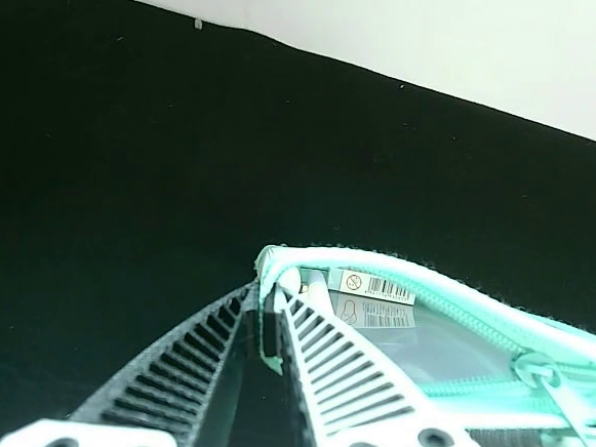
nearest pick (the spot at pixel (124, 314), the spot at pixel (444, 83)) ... spot at pixel (124, 314)
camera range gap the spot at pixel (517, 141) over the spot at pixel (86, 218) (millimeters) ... 46
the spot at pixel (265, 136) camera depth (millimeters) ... 302
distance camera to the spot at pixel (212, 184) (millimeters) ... 290
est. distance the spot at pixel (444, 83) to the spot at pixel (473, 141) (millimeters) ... 45
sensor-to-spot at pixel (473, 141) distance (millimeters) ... 318
